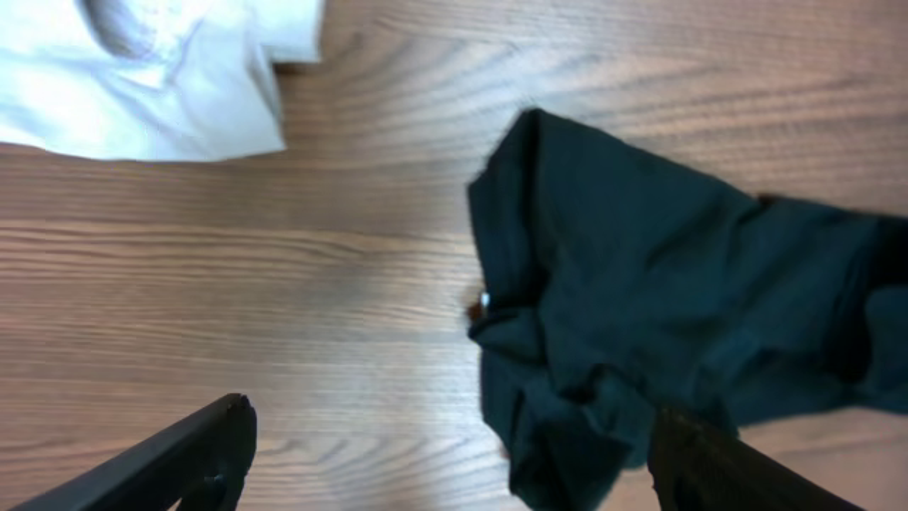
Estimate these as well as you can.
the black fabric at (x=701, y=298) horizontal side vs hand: right
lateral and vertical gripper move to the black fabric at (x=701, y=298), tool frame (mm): 181 to the right and 104 down
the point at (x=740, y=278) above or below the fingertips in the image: above
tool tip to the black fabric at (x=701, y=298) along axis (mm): 218
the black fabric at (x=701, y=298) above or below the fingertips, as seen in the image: above
